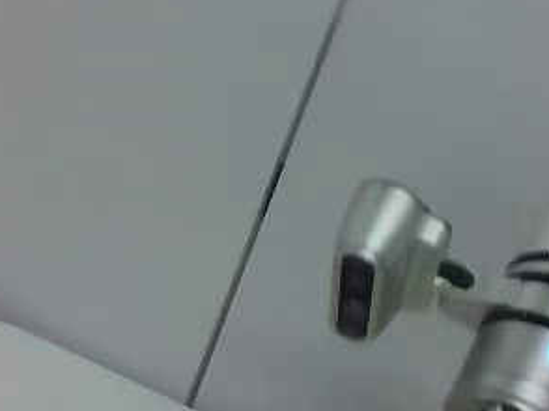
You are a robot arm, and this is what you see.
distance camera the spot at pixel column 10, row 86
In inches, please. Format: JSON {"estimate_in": 35.9}
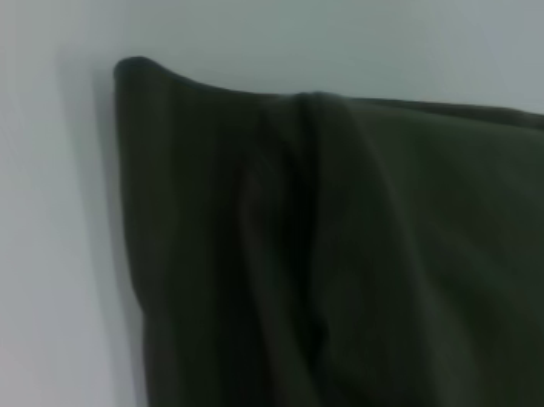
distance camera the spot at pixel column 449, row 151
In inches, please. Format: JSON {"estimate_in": 11.3}
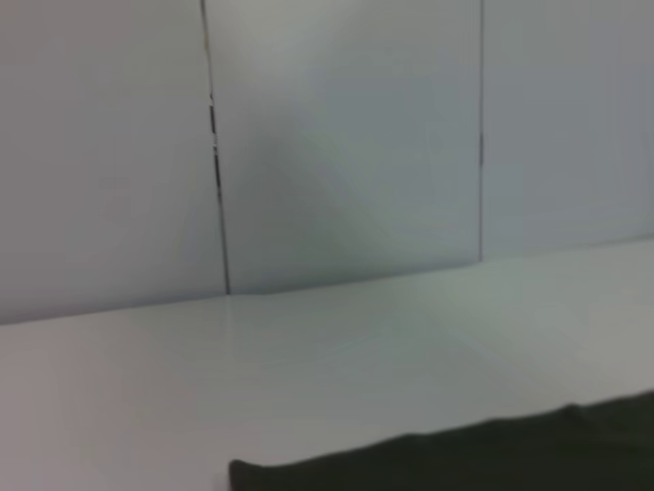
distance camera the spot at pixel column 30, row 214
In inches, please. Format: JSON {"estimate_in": 31.6}
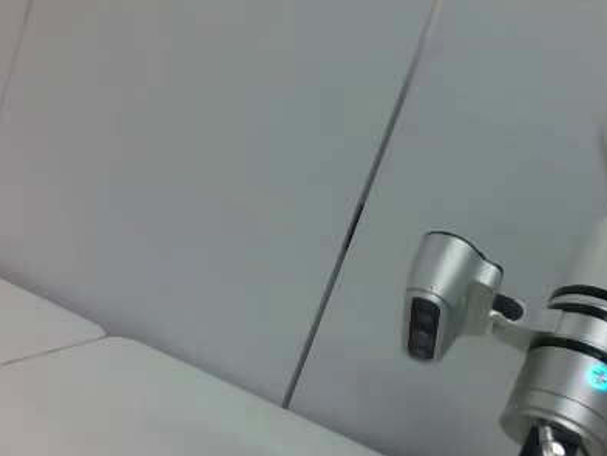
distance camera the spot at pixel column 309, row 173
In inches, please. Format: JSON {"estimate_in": 34.4}
